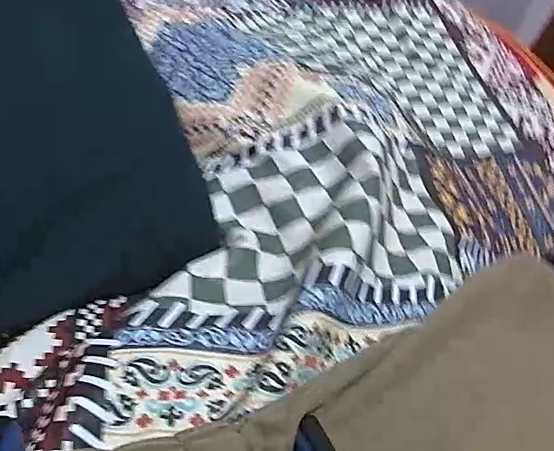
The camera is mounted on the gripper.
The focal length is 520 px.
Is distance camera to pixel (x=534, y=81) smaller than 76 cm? yes
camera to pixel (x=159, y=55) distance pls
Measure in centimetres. Maybe 36.2 cm.
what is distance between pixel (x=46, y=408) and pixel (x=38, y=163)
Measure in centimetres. Somewhere around 12.3 cm.
